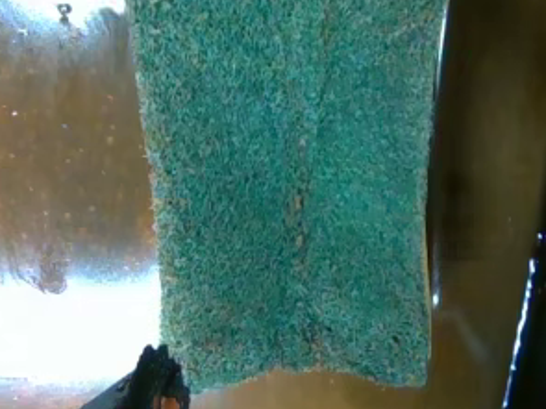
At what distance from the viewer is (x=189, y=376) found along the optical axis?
0.120 m

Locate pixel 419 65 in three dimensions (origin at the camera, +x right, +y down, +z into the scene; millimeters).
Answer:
(25, -24, 99)

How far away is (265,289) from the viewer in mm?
118

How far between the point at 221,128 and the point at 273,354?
0.150 feet

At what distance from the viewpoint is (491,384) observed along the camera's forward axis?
0.500 ft

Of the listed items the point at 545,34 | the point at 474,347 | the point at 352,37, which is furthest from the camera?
the point at 474,347

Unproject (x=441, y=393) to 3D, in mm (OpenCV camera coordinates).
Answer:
(44, 50, 155)

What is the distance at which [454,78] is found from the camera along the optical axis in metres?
0.125

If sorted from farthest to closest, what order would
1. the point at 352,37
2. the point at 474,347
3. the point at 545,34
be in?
1. the point at 474,347
2. the point at 545,34
3. the point at 352,37

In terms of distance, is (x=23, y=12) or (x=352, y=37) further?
(x=23, y=12)

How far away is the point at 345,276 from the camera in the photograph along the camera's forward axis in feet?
0.379

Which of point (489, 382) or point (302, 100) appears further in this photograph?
point (489, 382)

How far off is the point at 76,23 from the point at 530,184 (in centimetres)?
10.4

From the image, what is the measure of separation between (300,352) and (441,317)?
1.75 inches

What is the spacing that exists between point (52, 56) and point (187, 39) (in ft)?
0.144

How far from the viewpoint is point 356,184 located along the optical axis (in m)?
0.109

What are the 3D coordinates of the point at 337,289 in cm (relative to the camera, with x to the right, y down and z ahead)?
(1.3, 1.6, 11.6)

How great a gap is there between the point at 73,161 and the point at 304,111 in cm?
5.9

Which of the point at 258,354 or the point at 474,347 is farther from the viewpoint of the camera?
the point at 474,347

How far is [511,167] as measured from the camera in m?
0.131

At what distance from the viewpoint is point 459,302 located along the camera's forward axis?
14.5cm

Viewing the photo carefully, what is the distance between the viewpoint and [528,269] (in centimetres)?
13.9

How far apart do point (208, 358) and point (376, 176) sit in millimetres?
47
